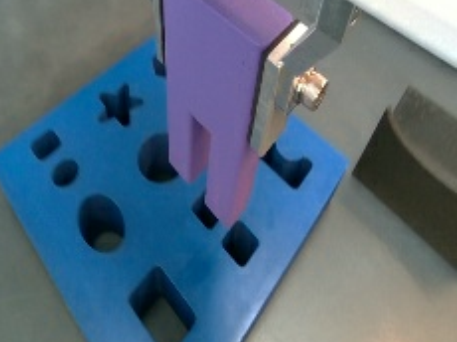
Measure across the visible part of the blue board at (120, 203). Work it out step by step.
Actual span ≈ 23.6 cm
Endpoints: (16, 139), (270, 295)
Apparent span = √((270 - 16)² + (295 - 139)²) = 298 px
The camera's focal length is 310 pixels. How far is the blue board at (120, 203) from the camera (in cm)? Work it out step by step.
Distance from the camera = focal length × actual span / apparent span = 310 × 23.6 / 298 = 24.6 cm
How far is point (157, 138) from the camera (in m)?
0.289
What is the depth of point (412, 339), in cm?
25.3
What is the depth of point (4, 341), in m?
0.244
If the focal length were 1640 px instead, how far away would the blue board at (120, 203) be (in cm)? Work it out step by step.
Distance from the camera = focal length × actual span / apparent span = 1640 × 23.6 / 298 = 129.9 cm
